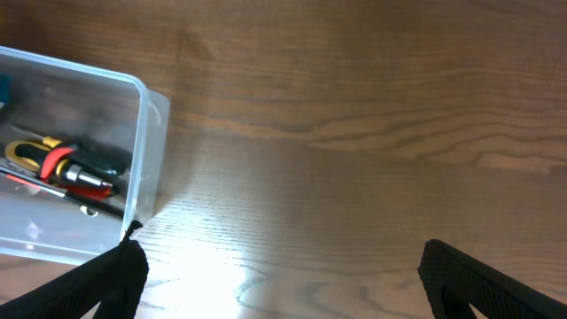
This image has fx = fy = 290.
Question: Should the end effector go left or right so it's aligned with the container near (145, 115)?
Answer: left

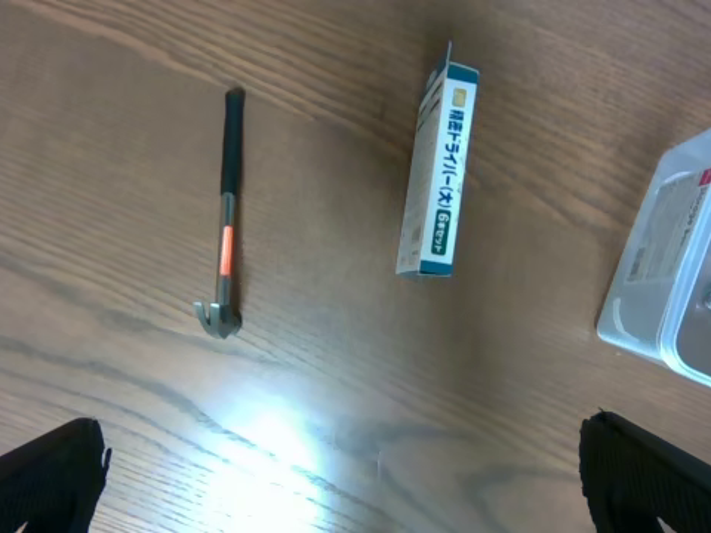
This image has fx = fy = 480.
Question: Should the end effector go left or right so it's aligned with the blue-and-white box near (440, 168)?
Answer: right

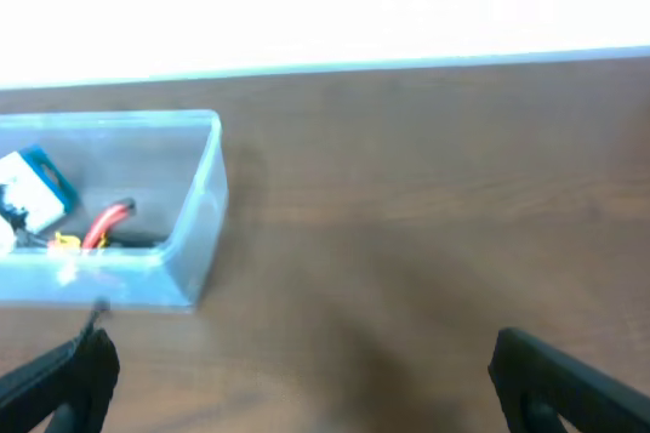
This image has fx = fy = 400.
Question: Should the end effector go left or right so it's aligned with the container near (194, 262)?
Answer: left

